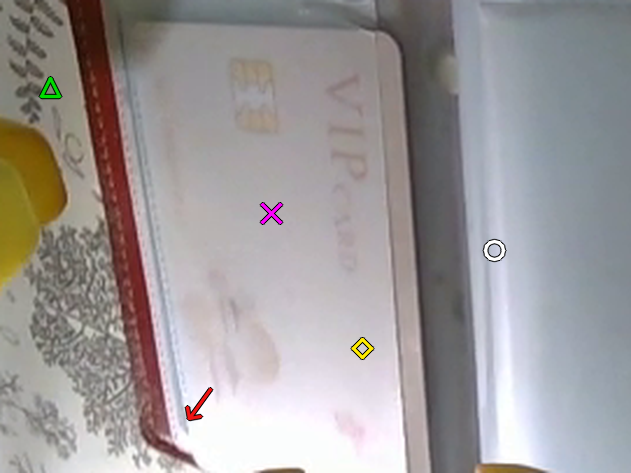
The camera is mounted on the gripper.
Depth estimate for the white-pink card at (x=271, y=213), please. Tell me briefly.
About 145mm from the camera.
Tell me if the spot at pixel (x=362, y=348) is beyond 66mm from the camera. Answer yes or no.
yes
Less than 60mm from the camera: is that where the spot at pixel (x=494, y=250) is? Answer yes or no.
no
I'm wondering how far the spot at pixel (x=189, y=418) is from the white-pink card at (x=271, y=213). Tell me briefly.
Looks like 57mm.
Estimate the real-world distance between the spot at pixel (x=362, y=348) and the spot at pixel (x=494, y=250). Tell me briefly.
33mm
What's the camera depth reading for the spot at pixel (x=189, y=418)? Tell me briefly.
Estimated at 182mm.
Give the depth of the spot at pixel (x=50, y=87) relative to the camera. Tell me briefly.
Estimated at 190mm.
